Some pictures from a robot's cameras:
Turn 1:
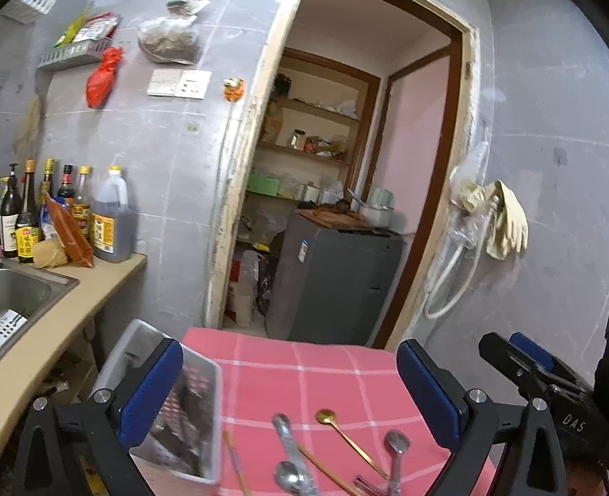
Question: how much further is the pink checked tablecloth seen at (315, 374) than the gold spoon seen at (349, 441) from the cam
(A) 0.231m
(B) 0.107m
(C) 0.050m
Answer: B

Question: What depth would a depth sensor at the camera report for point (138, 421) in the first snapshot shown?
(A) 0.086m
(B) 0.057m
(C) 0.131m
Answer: B

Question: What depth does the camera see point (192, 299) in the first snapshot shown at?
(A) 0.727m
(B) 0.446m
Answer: A

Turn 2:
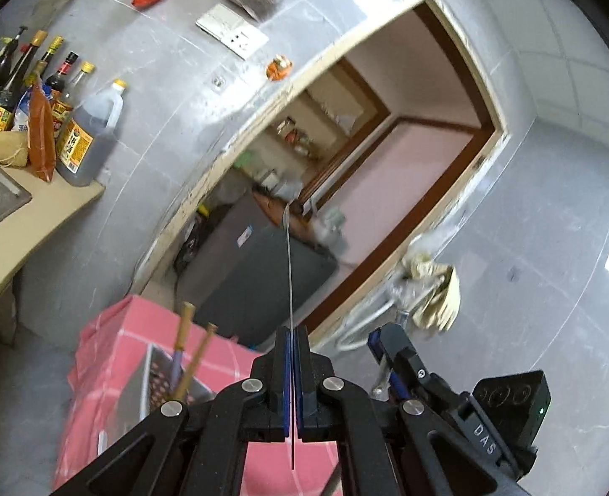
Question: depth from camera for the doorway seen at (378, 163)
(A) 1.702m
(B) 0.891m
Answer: A

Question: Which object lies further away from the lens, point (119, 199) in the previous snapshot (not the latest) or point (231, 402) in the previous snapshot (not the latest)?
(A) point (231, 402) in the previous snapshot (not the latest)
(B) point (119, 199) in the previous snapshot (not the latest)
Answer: B

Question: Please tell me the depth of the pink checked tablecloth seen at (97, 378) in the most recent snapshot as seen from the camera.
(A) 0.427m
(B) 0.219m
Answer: B

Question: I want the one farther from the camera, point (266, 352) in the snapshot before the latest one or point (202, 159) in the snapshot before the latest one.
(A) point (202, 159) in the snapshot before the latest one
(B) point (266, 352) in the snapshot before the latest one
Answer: A

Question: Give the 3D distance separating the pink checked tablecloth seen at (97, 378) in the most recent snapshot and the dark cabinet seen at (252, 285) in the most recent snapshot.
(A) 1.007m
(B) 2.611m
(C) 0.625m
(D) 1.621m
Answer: A

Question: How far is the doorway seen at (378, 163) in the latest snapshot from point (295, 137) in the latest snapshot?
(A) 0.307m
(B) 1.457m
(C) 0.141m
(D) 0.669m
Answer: D

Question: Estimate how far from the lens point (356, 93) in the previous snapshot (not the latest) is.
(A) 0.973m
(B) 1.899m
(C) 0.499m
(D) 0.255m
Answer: B

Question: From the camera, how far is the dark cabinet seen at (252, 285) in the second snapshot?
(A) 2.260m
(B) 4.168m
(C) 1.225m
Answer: C

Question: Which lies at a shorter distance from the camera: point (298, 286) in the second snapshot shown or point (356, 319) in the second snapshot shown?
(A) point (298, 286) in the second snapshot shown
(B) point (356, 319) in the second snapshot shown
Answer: B

